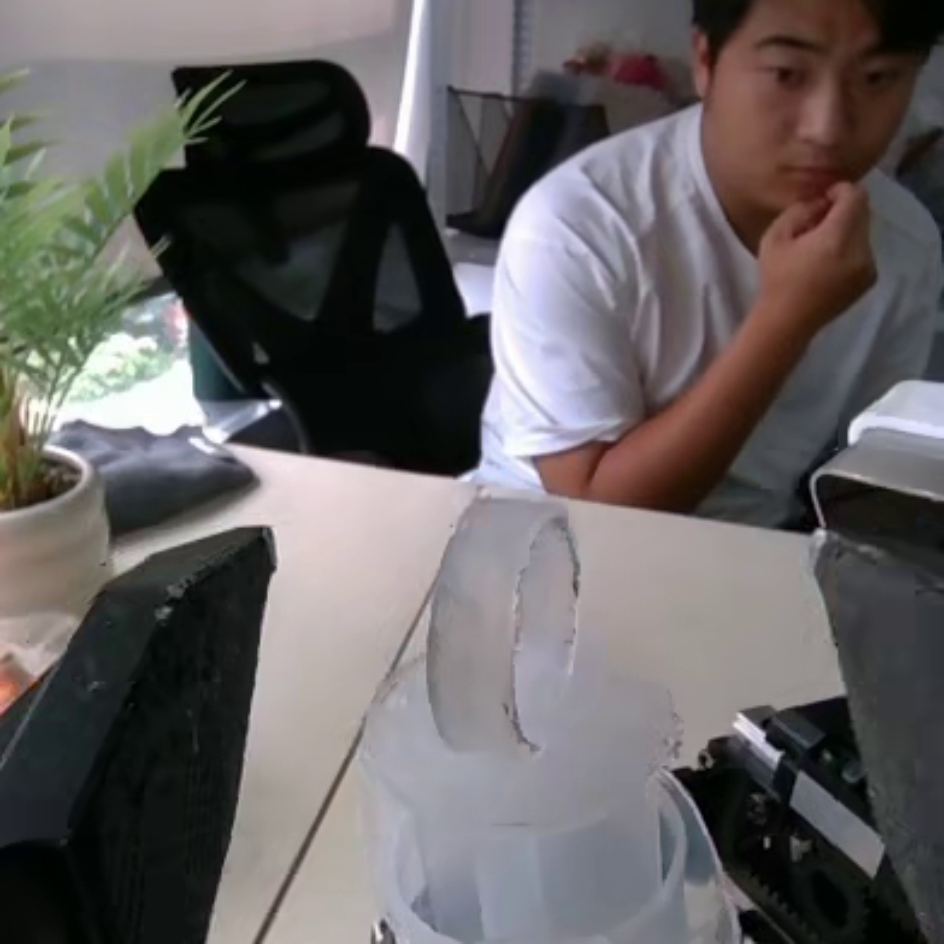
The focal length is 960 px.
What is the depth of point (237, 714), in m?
0.091
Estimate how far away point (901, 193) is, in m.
0.920
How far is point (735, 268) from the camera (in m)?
0.840
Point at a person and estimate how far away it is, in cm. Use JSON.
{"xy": [742, 297], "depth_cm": 84.5}
